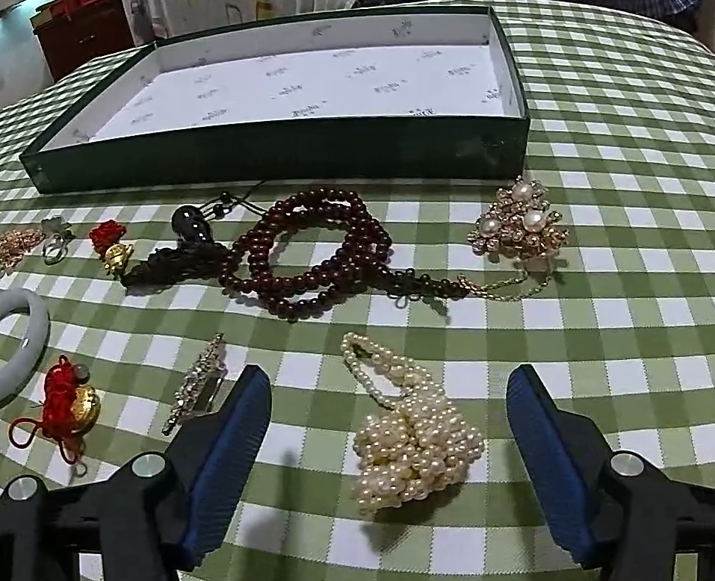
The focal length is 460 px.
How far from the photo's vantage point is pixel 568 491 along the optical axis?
72 millimetres

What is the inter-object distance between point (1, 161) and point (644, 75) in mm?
604

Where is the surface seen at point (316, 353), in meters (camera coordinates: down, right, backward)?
(0.023, -0.015, -0.165)

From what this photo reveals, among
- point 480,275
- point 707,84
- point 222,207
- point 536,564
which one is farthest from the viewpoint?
point 707,84

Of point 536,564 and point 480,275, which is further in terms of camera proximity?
point 480,275

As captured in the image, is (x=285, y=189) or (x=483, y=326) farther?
(x=285, y=189)

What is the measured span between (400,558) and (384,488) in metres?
0.024

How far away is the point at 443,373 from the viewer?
152 millimetres

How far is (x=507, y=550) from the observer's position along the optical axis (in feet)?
0.360

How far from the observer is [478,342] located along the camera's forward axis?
159 millimetres

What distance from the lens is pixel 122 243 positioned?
0.224 meters

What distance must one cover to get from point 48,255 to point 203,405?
0.161m

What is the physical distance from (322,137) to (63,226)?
17.6cm

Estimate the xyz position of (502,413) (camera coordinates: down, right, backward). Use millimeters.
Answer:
(40, 46, -139)

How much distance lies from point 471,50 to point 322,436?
1.074 ft

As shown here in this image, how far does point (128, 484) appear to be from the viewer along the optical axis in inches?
2.68

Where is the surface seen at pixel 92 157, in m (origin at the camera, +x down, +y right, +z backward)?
(-0.078, -0.166, -0.243)

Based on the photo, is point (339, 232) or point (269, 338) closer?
point (269, 338)

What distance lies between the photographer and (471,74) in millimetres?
302

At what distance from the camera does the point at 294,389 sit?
0.156m

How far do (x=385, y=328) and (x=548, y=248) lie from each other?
7.0 centimetres

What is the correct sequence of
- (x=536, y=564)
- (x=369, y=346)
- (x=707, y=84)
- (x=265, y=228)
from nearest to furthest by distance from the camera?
(x=536, y=564)
(x=369, y=346)
(x=265, y=228)
(x=707, y=84)

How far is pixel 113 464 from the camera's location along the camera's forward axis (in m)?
0.141
